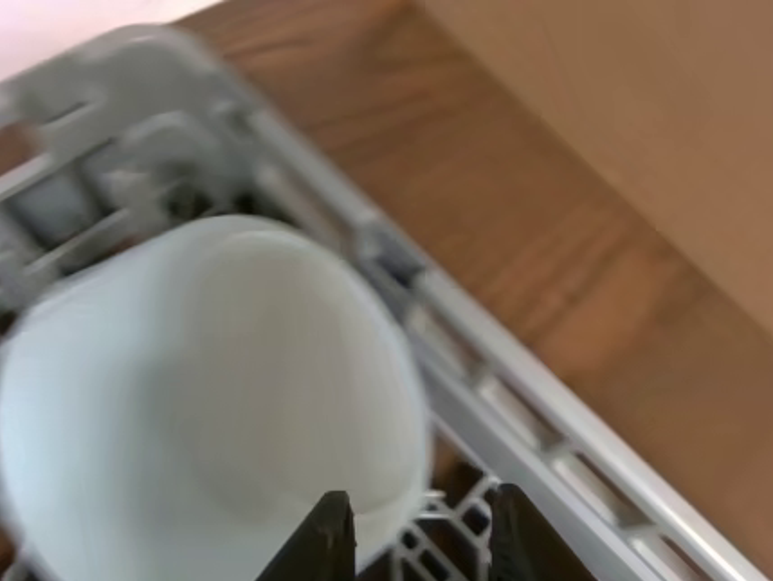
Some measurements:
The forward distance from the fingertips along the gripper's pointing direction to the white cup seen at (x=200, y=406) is 5.6cm.
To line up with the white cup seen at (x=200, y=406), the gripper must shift left.
